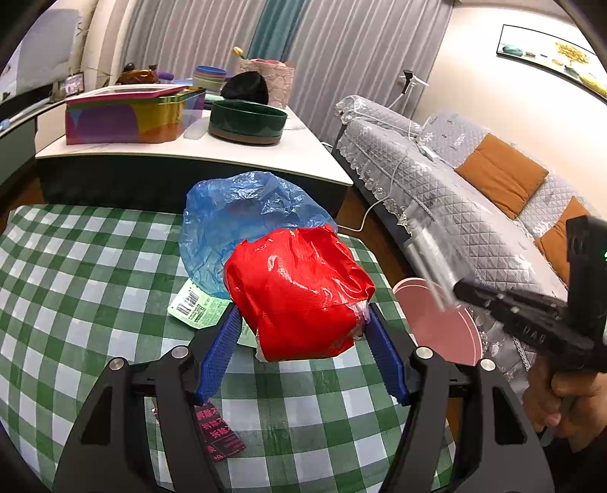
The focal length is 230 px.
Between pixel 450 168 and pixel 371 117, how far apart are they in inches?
27.06

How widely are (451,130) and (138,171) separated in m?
1.894

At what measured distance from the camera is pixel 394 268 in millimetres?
927

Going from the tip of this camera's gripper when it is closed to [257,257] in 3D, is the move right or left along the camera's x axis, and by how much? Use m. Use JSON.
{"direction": "left", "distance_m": 0.022}

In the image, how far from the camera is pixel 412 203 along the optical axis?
872mm

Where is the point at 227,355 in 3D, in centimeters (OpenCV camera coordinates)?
(-3.3, 4.7, 9.0)

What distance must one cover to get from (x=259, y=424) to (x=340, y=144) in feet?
5.654

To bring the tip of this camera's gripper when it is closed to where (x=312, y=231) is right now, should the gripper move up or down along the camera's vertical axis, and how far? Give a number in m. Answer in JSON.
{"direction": "up", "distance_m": 0.043}

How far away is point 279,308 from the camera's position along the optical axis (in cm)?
10.2

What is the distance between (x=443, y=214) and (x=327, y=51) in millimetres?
1810

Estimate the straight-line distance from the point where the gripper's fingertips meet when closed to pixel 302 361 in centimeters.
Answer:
12.0

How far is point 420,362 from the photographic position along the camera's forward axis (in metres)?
0.067

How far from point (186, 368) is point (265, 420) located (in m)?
0.146

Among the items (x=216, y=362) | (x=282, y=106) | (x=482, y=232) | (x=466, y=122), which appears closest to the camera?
(x=216, y=362)

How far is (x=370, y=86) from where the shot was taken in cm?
177.8

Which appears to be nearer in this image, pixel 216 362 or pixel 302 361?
pixel 216 362

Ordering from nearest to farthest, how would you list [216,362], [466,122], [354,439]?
[216,362]
[354,439]
[466,122]

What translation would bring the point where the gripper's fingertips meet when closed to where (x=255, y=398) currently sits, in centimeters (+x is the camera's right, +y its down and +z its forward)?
(-4.3, 10.1, 4.5)

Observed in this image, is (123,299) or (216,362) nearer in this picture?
(216,362)

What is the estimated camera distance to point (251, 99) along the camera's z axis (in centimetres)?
59.0

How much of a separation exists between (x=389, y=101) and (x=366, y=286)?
8.006 ft

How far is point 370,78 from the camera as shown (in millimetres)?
1721

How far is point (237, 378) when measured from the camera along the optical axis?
0.607 ft

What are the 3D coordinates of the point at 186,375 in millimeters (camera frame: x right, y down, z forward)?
(-40, 43, 63)

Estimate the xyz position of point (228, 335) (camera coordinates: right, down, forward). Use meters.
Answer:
(-0.033, 0.039, 0.094)

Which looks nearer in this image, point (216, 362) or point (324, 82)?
point (216, 362)

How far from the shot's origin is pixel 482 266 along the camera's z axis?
0.551 meters
